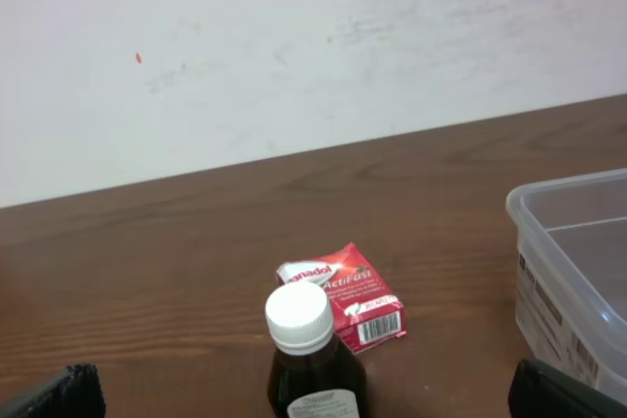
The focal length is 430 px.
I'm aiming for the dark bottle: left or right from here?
Right.
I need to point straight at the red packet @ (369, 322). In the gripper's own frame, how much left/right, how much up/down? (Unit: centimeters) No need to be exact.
Right 5 centimetres and down 11 centimetres.
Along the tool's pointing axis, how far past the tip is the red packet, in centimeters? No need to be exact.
16 centimetres.
